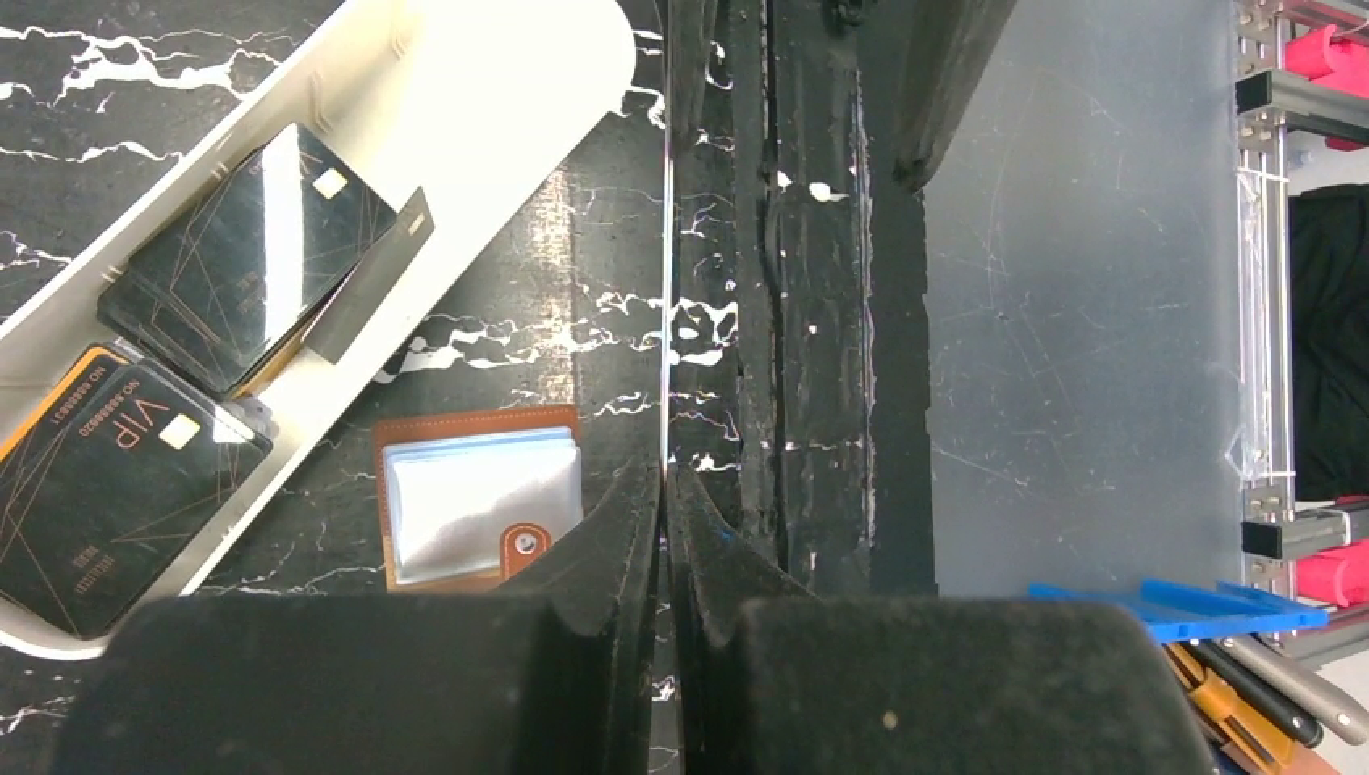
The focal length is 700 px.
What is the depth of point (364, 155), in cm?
34.4
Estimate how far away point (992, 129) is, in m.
0.518
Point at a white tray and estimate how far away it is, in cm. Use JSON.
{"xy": [454, 89], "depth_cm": 36.1}
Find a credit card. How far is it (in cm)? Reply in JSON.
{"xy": [139, 475], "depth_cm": 24.9}
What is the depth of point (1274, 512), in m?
0.657
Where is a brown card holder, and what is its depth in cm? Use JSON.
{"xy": [472, 423], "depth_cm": 36.1}
